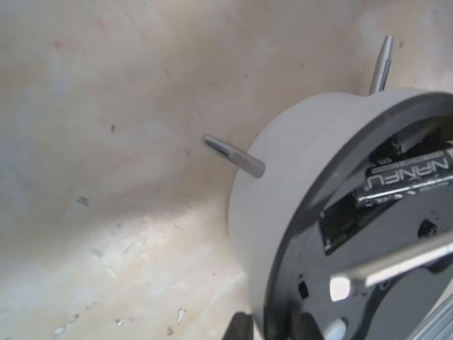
how far the battery at (416, 173) from gripper fingers
(in millimetres) 68 mm
